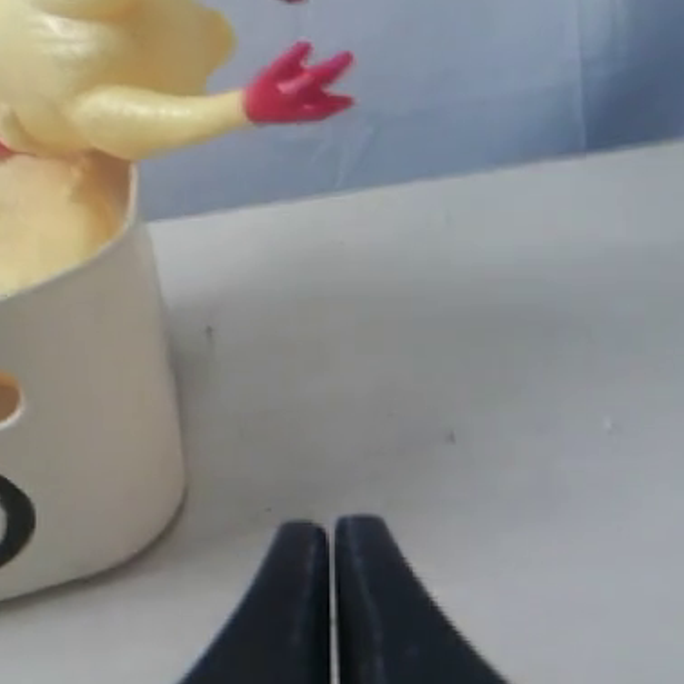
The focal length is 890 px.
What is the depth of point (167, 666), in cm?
34.3
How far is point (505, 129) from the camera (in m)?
0.820
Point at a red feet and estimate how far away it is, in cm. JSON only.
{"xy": [286, 93], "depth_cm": 30.2}
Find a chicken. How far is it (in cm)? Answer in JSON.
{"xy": [85, 53], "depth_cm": 37.0}
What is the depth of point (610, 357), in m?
0.474
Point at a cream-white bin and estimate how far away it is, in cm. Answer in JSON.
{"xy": [85, 465], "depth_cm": 35.3}
